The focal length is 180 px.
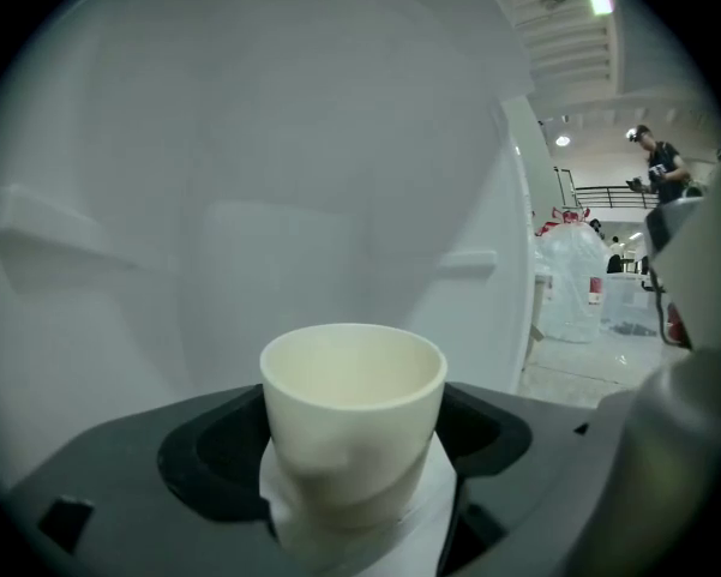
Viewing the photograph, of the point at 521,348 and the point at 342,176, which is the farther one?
the point at 342,176

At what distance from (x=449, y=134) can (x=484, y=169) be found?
5.1cm

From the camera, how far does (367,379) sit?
114 millimetres

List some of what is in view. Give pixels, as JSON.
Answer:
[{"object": "cream paper cup", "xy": [350, 400]}]

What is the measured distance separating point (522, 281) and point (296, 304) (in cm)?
21.1

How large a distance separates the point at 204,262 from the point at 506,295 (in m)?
0.282

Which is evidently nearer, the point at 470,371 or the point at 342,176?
the point at 470,371

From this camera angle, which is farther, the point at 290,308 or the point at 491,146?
the point at 290,308

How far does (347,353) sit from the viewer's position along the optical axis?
11.4cm

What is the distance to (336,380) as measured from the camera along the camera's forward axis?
112mm

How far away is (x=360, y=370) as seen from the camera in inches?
4.49

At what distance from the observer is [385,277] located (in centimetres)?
20.4

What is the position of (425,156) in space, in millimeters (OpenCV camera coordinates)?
(65, -132, 154)

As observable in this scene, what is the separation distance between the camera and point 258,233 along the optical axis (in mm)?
177

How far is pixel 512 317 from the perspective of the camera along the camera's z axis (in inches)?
4.51

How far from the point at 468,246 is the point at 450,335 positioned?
0.080 m

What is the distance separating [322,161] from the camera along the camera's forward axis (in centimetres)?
18.4

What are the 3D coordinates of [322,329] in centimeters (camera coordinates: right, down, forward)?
(-2.4, 2.6, 11.0)
